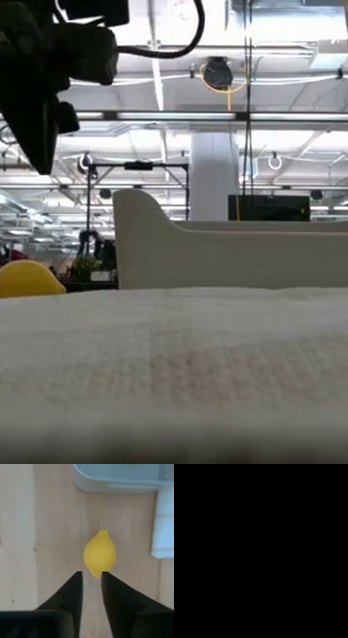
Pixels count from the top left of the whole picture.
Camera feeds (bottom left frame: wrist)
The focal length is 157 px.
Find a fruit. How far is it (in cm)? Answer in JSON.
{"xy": [99, 554], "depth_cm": 19.7}
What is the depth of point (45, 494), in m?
0.21
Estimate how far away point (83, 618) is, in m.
0.25
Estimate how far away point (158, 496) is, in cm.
22.1
